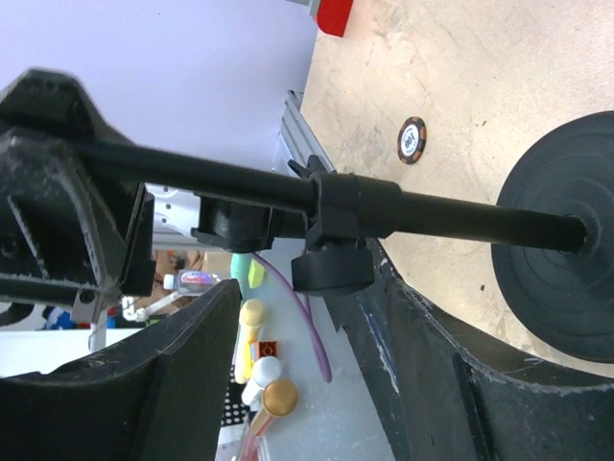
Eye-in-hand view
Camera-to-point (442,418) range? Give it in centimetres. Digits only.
8.1

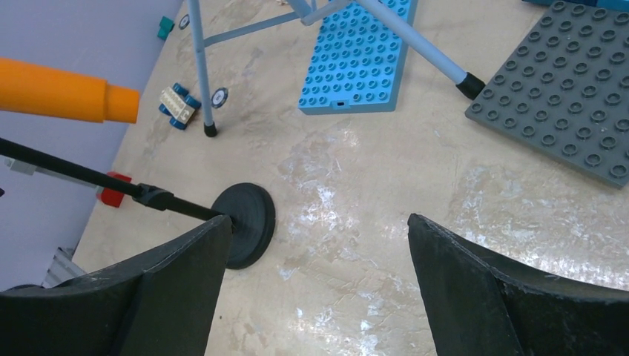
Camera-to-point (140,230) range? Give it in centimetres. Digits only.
55.9

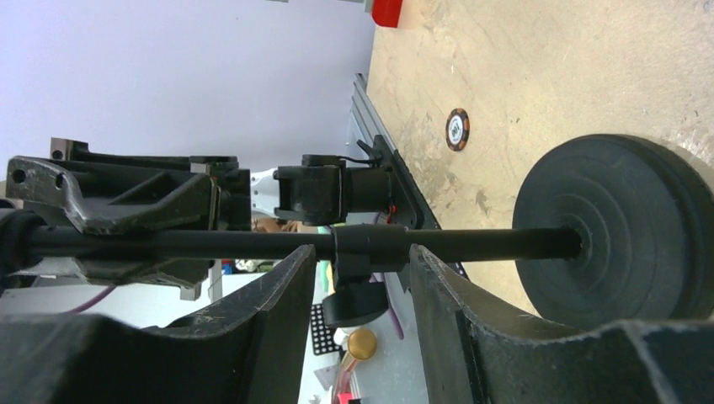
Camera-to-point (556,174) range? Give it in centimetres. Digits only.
19.2

